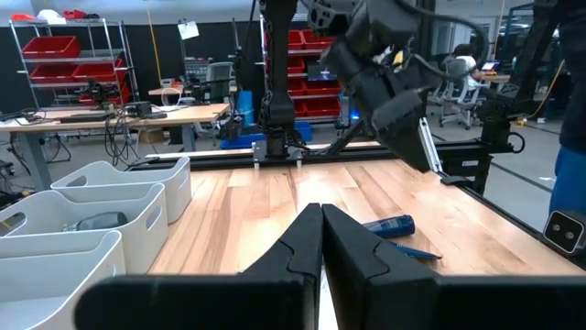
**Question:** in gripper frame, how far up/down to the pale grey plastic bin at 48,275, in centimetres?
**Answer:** The up/down offset of the pale grey plastic bin at 48,275 from the tool axis, in the gripper frame, is 17.3 cm down.

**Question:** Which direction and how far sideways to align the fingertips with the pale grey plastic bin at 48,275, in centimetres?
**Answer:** For the pale grey plastic bin at 48,275: 29.2 cm to the left.

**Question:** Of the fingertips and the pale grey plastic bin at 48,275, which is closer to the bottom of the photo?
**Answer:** The pale grey plastic bin at 48,275 is closer to the bottom edge than the fingertips.

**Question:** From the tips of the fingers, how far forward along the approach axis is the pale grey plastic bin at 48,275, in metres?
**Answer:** 0.174 m along the approach axis.

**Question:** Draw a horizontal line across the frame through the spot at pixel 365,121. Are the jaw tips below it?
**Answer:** Yes.

